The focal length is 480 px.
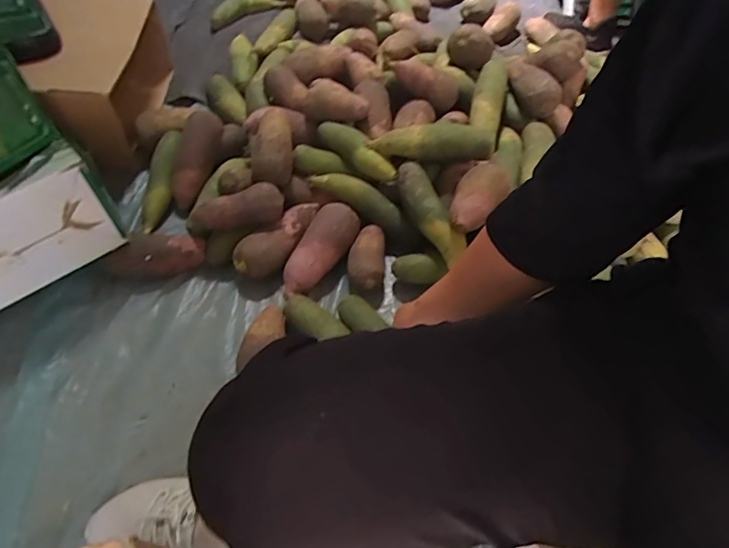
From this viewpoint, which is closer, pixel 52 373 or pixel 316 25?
pixel 52 373

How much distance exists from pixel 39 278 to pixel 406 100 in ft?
2.238

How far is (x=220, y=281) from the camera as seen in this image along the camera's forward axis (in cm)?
79.3

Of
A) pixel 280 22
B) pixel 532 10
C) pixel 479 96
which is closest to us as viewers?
pixel 479 96

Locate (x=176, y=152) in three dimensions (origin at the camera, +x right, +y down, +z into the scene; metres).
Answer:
(-0.361, -0.233, 0.912)

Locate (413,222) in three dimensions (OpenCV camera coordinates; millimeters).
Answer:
(86, -90, 833)

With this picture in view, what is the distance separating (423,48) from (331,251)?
2.185 feet

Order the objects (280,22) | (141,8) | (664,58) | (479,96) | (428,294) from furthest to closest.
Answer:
(280,22), (141,8), (479,96), (428,294), (664,58)

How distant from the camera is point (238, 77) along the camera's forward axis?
3.495 ft

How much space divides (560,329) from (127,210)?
822mm

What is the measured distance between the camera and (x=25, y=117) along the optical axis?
70.9cm

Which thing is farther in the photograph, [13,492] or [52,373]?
[52,373]

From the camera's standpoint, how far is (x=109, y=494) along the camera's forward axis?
597 millimetres

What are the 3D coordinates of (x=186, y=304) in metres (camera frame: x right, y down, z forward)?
(-0.284, 0.048, 0.762)

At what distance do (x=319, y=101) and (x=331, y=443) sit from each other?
0.775 m

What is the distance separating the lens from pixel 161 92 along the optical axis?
1083 millimetres

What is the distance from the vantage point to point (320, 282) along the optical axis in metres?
0.783

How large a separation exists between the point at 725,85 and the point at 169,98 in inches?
44.79

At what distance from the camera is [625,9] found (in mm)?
1393

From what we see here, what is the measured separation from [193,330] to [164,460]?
196mm

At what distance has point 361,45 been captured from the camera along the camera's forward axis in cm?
107.1

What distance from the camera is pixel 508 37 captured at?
4.296 feet

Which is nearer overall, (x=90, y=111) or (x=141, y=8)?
(x=90, y=111)
